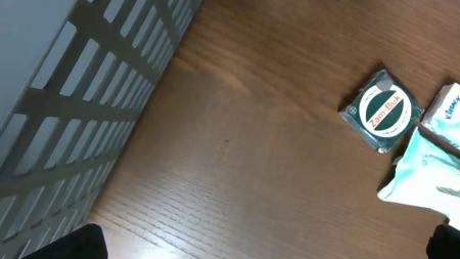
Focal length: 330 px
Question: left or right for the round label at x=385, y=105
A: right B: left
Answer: A: right

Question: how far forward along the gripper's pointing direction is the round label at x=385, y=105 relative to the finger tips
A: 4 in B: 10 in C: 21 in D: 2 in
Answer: B: 10 in

